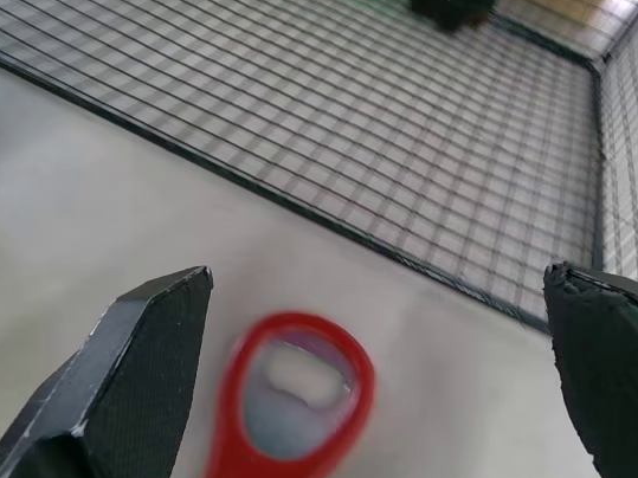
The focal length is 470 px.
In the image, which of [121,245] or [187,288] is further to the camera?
[121,245]

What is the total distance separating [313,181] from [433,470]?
0.390ft

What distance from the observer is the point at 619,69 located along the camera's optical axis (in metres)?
0.340

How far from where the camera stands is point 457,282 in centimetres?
18.5

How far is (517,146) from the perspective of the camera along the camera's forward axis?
260 mm

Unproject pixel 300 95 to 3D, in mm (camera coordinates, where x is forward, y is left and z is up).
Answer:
(237, 9, 73)

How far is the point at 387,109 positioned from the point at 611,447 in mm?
205

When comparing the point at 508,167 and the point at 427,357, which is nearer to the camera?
the point at 427,357

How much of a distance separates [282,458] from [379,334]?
0.176ft

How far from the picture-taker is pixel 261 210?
18.5 cm

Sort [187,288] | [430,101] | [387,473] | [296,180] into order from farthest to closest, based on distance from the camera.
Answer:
[430,101], [296,180], [387,473], [187,288]

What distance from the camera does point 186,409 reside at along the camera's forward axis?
8.5cm

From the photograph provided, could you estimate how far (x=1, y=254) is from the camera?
0.147 metres

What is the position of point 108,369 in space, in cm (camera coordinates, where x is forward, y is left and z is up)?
(6.2, 2.8, -1.7)

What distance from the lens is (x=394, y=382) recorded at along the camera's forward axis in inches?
5.97

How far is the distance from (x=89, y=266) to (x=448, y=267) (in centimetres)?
13.2

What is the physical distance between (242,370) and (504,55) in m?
0.295

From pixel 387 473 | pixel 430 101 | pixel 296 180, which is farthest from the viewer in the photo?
pixel 430 101

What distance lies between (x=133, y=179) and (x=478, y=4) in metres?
0.235

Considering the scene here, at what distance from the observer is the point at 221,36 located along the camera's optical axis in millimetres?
252

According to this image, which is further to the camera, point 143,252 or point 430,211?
point 430,211

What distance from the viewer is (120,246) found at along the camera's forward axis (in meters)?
0.159

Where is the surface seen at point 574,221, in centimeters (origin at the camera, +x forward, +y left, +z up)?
(23.0, -12.8, 0.9)
